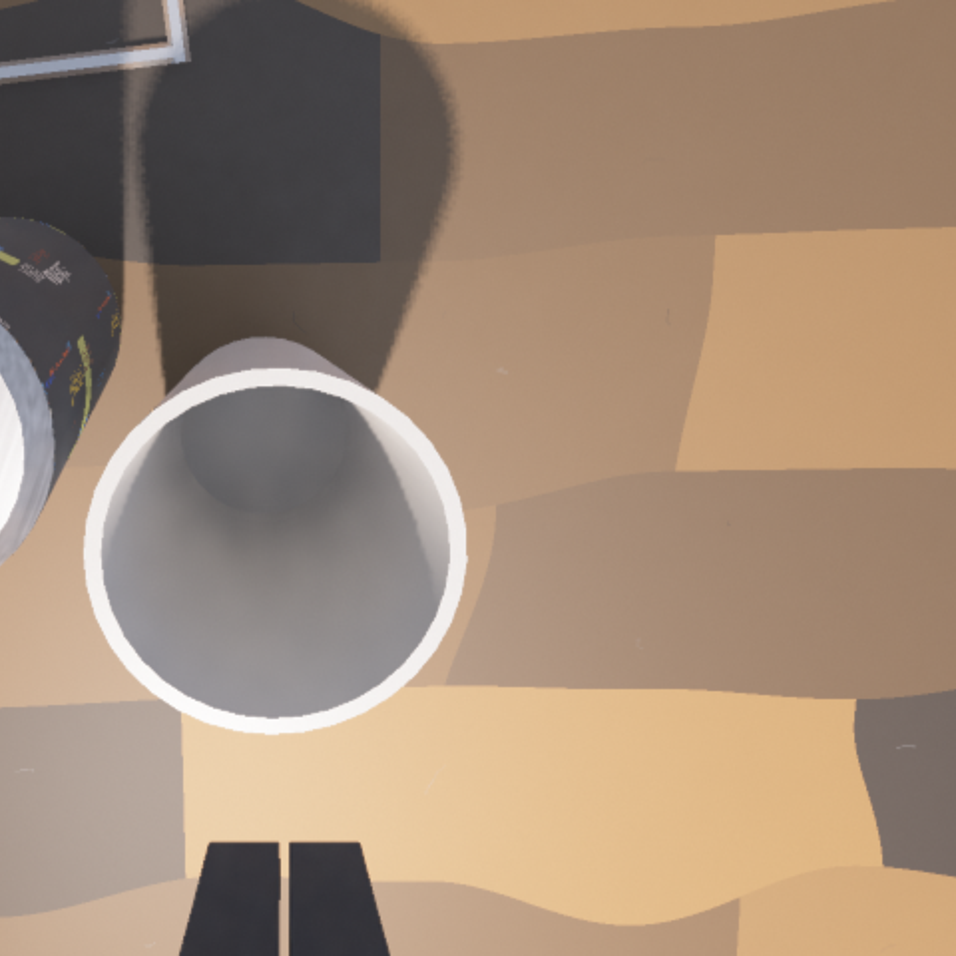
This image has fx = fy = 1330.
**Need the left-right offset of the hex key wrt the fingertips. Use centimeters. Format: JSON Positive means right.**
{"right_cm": -5.8}

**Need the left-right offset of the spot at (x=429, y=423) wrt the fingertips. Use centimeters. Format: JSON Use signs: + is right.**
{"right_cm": 3.7}

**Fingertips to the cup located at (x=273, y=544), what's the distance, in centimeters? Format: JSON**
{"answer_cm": 19.4}

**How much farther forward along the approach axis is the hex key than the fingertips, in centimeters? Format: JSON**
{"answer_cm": 20.6}

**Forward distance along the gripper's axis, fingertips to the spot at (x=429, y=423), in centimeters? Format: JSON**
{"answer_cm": 21.8}

